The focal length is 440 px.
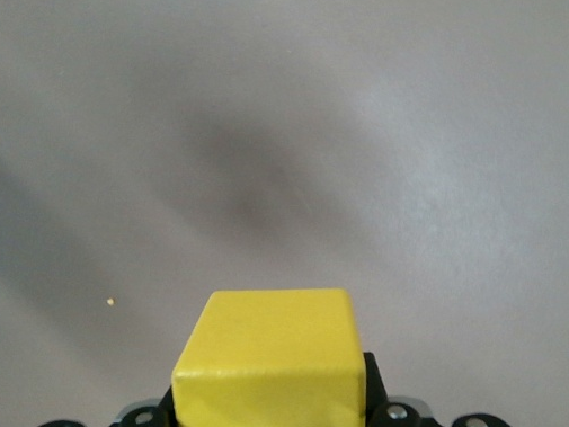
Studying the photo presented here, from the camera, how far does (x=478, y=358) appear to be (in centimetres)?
30.4

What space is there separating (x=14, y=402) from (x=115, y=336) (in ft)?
0.364

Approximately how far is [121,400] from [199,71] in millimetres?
260

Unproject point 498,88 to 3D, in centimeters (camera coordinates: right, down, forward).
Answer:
(13.8, -8.1, 27.2)

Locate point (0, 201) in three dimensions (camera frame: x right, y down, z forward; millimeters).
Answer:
(-212, -9, 336)

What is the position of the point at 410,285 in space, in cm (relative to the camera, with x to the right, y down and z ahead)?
(8.9, 5.1, 30.3)

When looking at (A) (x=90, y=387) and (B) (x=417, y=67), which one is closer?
(B) (x=417, y=67)

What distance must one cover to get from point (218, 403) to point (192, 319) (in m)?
0.230

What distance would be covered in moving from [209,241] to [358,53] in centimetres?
16.6

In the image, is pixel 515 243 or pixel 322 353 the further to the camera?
pixel 515 243

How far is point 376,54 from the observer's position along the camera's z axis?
0.919ft

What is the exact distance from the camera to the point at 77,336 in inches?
13.65

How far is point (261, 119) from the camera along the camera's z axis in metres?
0.298

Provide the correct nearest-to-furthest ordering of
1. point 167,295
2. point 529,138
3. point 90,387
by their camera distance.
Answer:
point 529,138, point 167,295, point 90,387

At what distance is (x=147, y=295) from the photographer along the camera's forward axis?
1.091 ft

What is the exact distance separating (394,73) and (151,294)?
0.235 meters

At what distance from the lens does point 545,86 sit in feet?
0.878

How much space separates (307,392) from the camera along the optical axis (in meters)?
0.108

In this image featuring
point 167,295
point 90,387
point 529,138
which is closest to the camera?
point 529,138

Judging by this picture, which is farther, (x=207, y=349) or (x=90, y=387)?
(x=90, y=387)

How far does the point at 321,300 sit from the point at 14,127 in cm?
29.0

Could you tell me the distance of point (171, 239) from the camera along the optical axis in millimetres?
322

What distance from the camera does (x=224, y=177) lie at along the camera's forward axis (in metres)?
0.309
